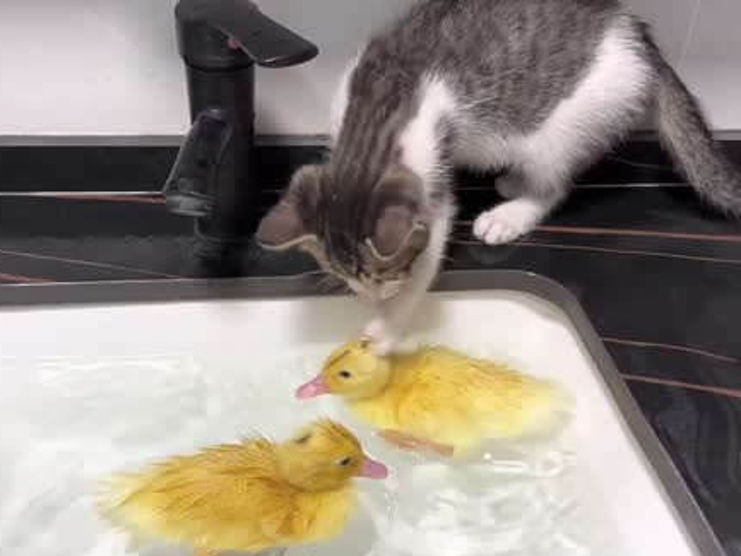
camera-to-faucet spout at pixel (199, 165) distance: 73.5 centimetres
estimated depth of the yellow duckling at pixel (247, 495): 68.2 centimetres
